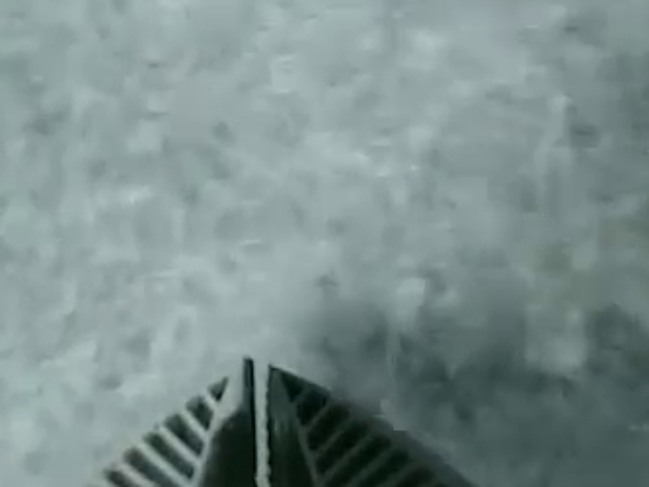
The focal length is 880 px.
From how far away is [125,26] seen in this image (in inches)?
7.07

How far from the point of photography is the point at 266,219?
0.165 m

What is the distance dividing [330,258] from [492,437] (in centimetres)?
4.3

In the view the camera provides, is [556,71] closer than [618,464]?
No

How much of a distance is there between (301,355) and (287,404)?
0.034 m

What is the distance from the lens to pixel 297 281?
6.34 inches

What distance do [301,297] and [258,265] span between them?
10 mm

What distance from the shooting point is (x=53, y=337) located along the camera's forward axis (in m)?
0.163

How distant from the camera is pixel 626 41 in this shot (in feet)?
0.552

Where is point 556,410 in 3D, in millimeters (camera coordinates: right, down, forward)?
(40, 29, 151)

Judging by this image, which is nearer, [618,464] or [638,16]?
[618,464]

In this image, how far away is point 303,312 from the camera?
6.27 inches

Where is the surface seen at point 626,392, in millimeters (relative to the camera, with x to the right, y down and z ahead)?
(52, 25, 150)

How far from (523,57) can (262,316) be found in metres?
0.070

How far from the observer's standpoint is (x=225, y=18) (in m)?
0.178

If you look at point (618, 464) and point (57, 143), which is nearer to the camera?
point (618, 464)

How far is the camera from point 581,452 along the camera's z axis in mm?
148

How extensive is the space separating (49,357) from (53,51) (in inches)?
2.47

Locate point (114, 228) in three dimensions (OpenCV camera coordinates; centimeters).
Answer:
(-4.0, -0.3, 16.7)

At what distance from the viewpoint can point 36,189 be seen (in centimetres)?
17.1

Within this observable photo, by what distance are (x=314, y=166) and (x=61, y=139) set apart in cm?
5.1
